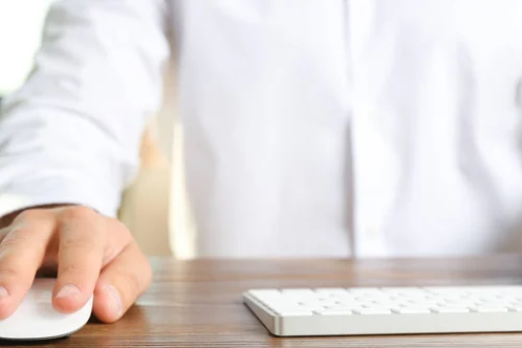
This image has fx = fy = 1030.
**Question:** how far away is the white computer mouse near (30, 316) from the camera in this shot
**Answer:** Maybe 0.465 m.

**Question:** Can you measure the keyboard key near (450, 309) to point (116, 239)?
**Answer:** approx 0.190 m

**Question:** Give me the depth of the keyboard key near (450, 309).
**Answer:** The camera is 0.485 m from the keyboard key near (450, 309).

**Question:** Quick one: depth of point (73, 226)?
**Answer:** I'd say 0.541 m.

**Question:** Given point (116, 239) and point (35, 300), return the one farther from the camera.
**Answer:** Point (116, 239), it's more distant.

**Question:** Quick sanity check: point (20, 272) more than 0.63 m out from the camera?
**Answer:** no

